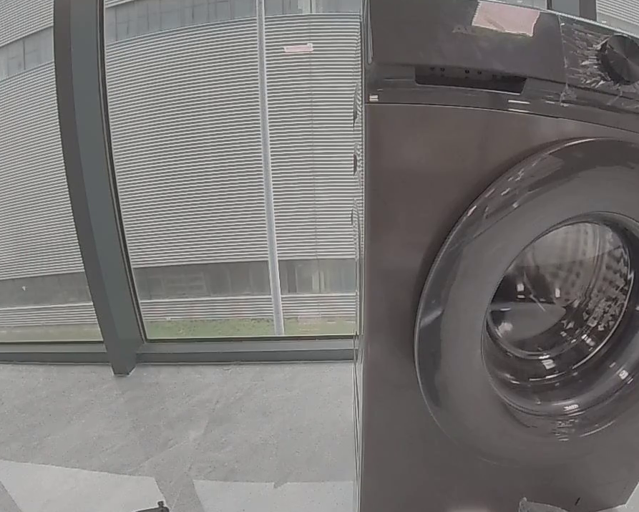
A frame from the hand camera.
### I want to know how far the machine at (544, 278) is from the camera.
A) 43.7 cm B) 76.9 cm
A)

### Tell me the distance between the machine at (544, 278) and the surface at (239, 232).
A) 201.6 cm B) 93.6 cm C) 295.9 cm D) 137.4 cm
B)

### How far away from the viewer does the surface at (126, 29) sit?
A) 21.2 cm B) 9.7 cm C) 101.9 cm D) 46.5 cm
C)

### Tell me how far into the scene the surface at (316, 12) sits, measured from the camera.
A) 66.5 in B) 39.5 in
B)

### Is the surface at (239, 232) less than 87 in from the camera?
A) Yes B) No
A)

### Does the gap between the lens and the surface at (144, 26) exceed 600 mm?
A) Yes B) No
A)

